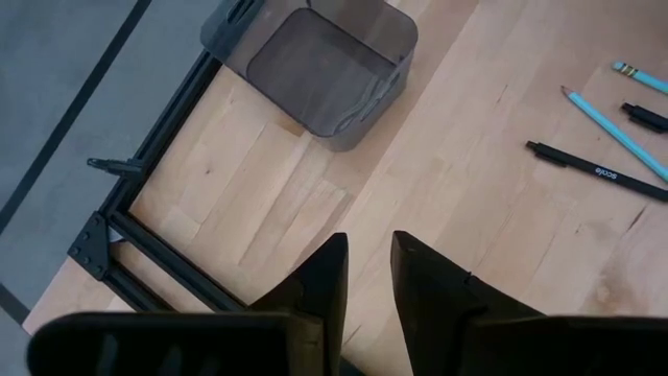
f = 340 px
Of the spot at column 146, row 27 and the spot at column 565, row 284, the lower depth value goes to the spot at column 565, row 284.
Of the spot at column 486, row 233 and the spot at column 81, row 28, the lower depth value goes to the spot at column 486, row 233.
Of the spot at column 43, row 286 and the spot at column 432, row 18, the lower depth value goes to the spot at column 432, row 18.
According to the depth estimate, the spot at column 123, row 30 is 1.6 meters from the camera.
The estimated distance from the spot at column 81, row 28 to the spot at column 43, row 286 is 1.2 meters.
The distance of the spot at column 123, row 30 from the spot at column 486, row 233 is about 1.9 meters.
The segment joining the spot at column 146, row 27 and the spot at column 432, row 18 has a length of 1.7 meters.
